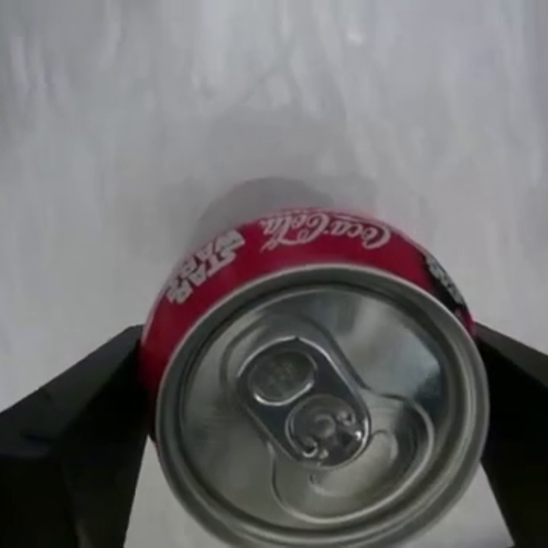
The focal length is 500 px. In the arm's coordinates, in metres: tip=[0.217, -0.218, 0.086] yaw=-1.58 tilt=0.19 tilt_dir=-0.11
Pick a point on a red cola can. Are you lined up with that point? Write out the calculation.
Red cola can: pixel (314, 387)
Going straight down, the gripper lands at: (304, 358)
Offset right in the picture ≈ -0.002 m
Offset up in the picture ≈ 0.005 m, ignoring height (the point only appears below the landing spot because of the viewpoint)
Picture right, in the arm's axes = (cos(yaw), sin(yaw)) = (cos(-1.58), sin(-1.58)) = (-0.009, -1.000)
Picture up, in the arm's axes = (-sin(yaw), cos(yaw)) = (1.000, -0.009)
Move = offset right * picture right + offset up * picture up = -0.002 * (-0.009, -1.000) + 0.005 * (1.000, -0.009) = (0.005, 0.002) m
New position = tip + move = (0.217, -0.218) + (0.005, 0.002) = (0.222, -0.216) m
Distance to move = sqrt(0.005^2 + 0.002^2) = 0.005 m
Lined up (within 0.02 m)? 0.005 < 0.02, so yes
